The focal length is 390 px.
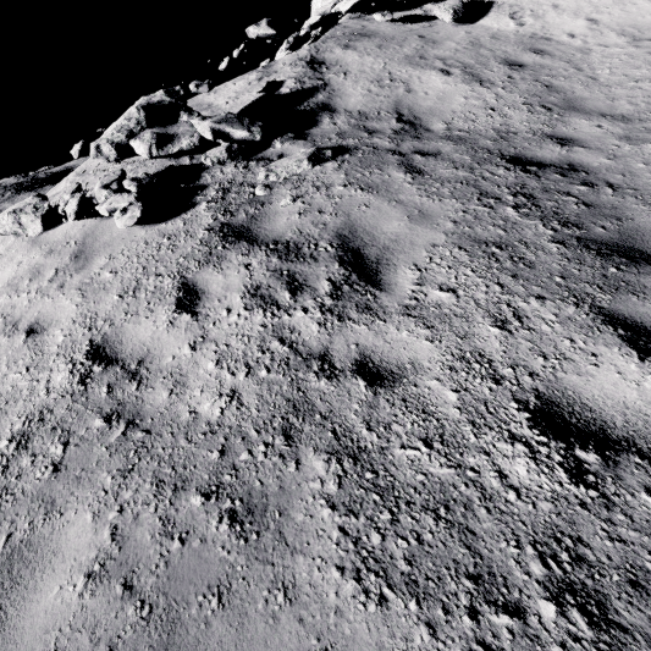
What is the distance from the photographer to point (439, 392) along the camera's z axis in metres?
2.98

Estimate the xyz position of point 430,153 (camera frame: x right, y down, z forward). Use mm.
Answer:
(1579, -2610, 5938)

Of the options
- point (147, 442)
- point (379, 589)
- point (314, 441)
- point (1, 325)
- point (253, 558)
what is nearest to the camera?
point (379, 589)

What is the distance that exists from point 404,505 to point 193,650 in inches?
53.9

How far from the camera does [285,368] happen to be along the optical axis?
11.2ft

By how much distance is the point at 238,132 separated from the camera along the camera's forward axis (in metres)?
6.74

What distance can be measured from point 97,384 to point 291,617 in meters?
2.78

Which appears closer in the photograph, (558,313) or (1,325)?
(558,313)

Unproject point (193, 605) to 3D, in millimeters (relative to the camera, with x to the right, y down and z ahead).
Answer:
(-736, 1551, 2170)

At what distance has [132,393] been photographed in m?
3.54

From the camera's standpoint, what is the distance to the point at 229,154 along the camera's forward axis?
255 inches

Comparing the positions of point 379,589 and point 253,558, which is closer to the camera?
point 379,589

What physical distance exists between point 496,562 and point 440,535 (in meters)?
0.30

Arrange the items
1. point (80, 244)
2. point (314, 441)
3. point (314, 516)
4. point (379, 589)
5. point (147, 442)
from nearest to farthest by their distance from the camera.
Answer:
point (379, 589), point (314, 516), point (314, 441), point (147, 442), point (80, 244)

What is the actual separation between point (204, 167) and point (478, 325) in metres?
5.57

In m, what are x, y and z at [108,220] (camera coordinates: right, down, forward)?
(-3.49, -1.69, 6.10)

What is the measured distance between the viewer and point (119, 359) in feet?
12.7

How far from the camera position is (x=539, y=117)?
647cm

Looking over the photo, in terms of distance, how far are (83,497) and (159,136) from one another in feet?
19.7

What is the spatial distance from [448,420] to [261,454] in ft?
4.49

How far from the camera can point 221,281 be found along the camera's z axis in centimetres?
443

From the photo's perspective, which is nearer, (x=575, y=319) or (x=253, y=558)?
(x=253, y=558)

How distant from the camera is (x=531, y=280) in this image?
3609mm
